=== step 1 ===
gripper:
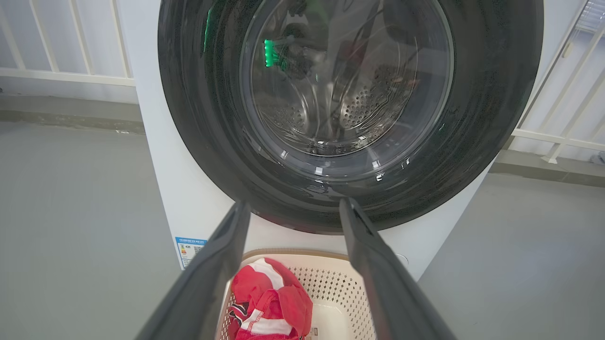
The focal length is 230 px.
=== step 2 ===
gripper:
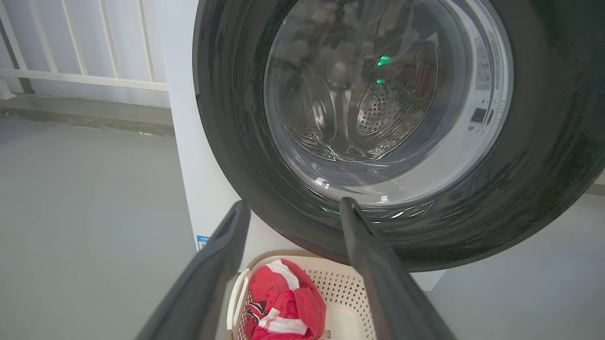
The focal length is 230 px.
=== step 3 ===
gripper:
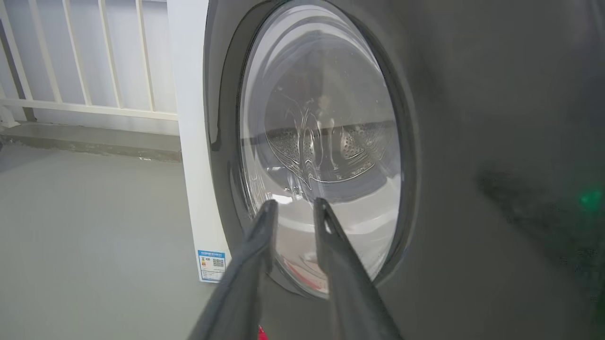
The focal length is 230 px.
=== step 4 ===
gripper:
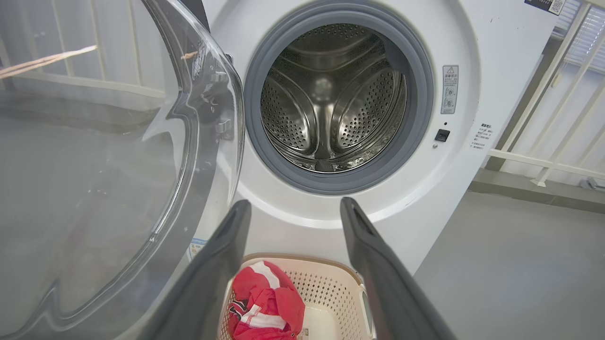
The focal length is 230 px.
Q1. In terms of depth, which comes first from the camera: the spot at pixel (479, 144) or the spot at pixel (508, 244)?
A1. spot at pixel (479, 144)

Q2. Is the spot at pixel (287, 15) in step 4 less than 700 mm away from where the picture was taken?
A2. Yes.

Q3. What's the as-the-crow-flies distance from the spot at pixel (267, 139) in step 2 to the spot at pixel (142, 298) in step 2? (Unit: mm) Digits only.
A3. 440

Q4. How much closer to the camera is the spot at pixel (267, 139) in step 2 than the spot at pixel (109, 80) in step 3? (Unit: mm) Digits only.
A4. 711

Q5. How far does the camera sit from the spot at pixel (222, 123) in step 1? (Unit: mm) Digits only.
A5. 331

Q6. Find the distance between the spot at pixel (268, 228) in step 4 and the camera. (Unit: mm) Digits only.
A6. 488

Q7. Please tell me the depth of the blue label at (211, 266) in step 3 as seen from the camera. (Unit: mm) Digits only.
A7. 553

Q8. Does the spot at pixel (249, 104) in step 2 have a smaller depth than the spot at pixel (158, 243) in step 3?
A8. Yes.

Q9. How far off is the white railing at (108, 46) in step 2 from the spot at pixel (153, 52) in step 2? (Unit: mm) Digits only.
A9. 191

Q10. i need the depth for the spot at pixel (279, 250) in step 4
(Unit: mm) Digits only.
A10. 517

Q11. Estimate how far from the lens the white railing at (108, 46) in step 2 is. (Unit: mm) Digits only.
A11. 971

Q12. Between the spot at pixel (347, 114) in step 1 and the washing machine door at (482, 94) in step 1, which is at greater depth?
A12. spot at pixel (347, 114) in step 1

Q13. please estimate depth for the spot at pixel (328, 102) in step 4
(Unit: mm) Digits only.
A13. 681

